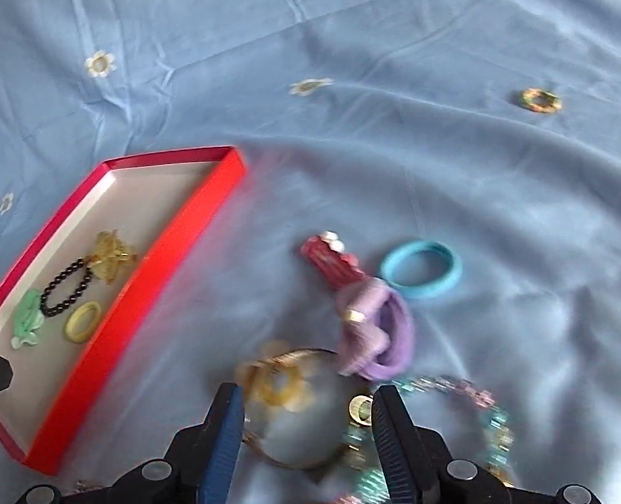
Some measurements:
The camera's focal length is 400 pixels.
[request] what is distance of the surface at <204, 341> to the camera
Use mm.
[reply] 222 millimetres
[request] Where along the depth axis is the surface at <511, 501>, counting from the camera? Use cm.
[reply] 6.5 centimetres
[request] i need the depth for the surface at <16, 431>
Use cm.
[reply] 22.1 centimetres
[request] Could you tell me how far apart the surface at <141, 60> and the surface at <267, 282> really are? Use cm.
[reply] 42.6 centimetres
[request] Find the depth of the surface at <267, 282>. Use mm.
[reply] 237 millimetres
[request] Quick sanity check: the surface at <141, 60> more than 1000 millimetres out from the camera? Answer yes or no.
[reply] no
